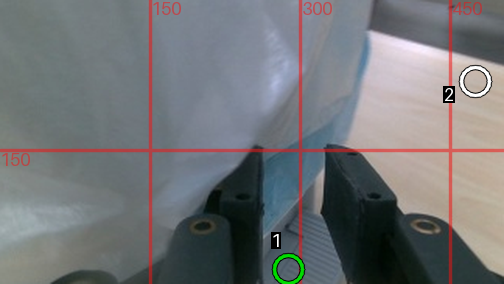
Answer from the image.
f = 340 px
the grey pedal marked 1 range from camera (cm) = 20.8
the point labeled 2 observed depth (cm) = 32.0
